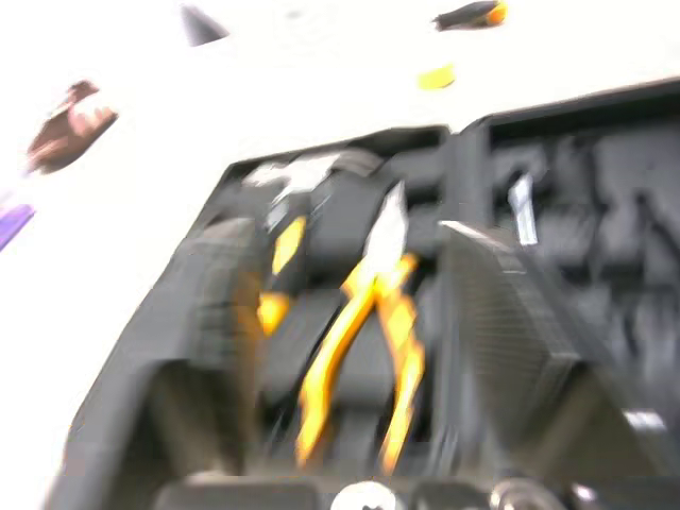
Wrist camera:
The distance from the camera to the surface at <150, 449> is 6.8 centimetres.
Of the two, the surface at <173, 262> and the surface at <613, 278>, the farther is the surface at <613, 278>.
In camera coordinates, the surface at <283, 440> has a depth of 18.4 centimetres.
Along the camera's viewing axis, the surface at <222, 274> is 6.6 centimetres out.
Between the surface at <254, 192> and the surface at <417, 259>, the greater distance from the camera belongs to the surface at <254, 192>.
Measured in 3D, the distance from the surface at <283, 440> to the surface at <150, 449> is 12.7 centimetres.
